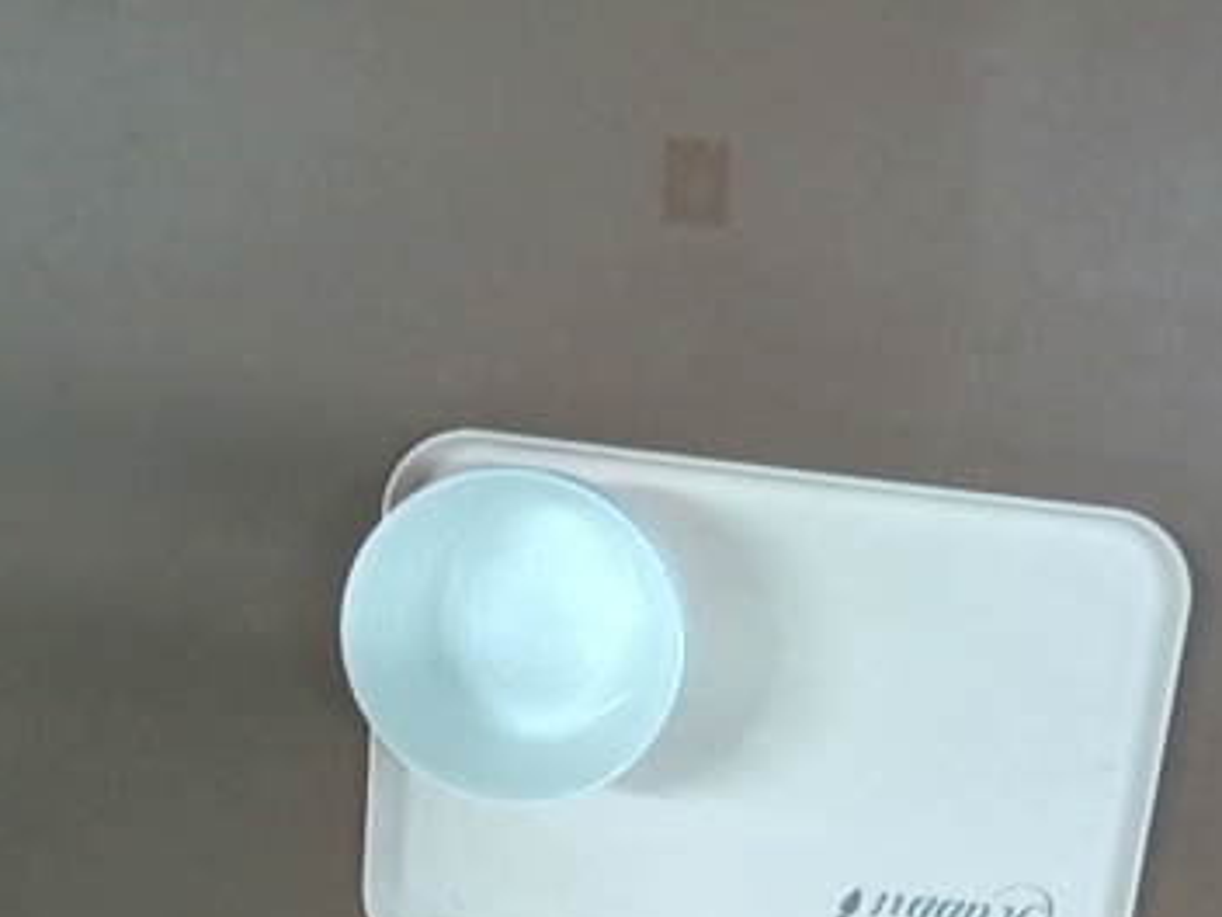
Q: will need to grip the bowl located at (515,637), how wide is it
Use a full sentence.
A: Side to side, the width of the bowl located at (515,637) is about 11.9 centimetres.
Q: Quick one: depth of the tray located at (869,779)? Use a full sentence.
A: The z-distance from the camera to the tray located at (869,779) is 53.3 centimetres.
